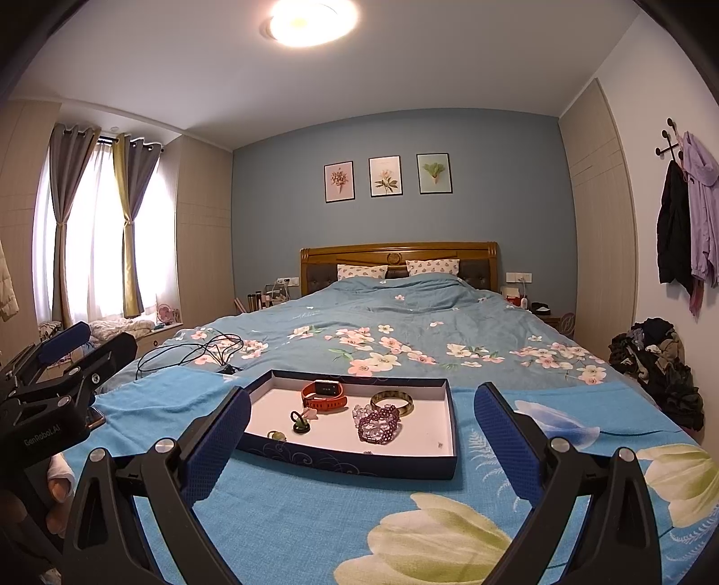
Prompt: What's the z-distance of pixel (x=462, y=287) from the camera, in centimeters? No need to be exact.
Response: Approx. 192 centimeters

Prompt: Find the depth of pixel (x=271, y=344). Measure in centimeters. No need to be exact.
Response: Approx. 106 centimeters

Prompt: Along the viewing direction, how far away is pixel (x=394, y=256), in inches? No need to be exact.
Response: Approx. 93 inches

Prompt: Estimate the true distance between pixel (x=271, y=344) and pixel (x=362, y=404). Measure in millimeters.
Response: Approx. 759 millimeters

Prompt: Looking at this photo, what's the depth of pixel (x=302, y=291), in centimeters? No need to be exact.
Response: Approx. 264 centimeters

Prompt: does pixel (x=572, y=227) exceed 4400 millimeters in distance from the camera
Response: No

